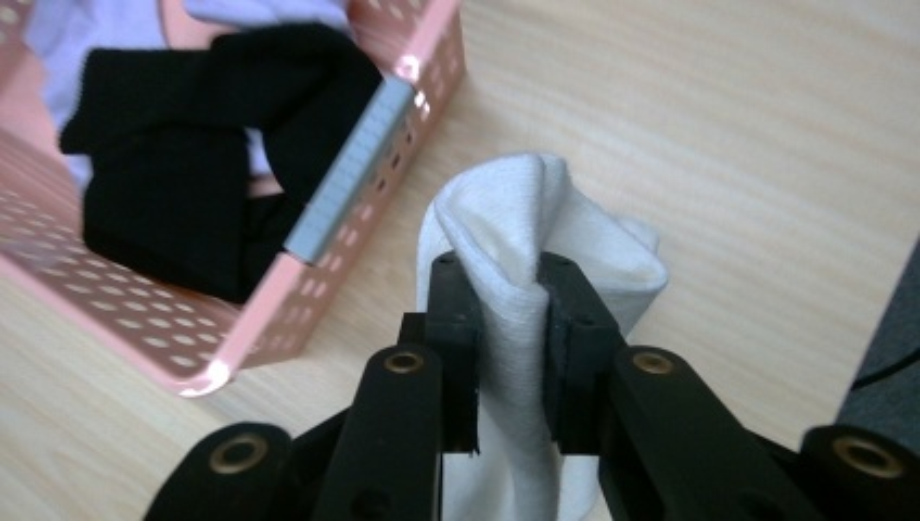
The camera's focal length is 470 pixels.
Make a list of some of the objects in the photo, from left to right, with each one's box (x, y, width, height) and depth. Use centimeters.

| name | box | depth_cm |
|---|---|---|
| pink plastic basket | [0, 0, 464, 397] | 20.4 |
| black cloth | [61, 24, 321, 278] | 25.1 |

